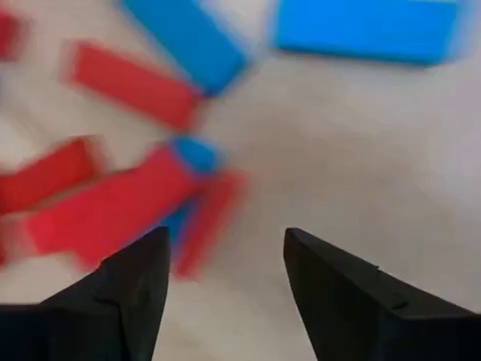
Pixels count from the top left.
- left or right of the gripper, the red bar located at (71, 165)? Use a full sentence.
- To bring the tool in line with the red bar located at (71, 165), nudge it left.
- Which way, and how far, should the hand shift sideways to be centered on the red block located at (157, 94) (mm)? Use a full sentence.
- The lateral move that lines the hand up with the red block located at (157, 94) is 33 mm left.
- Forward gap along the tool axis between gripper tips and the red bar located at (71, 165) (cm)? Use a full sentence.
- Only counting the approach direction, the red bar located at (71, 165) is forward of the fingertip plane by 9.0 cm.
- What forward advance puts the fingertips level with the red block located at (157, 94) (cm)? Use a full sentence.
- Moving straight along its axis, the tool tip reaches the level of the red block located at (157, 94) after 8.0 cm.
